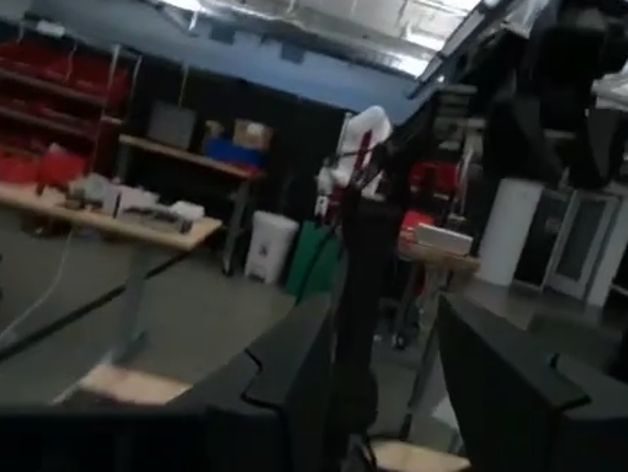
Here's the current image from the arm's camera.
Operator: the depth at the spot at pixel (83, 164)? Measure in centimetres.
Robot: 235.4 cm
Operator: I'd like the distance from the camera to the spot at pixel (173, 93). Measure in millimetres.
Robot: 3609 mm
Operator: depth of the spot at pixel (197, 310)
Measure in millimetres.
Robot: 3021 mm
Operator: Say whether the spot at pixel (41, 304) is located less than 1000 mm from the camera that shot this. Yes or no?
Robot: No
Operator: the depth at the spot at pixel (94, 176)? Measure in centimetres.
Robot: 222.7 cm
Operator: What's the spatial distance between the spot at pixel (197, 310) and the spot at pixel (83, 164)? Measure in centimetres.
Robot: 112.1 cm
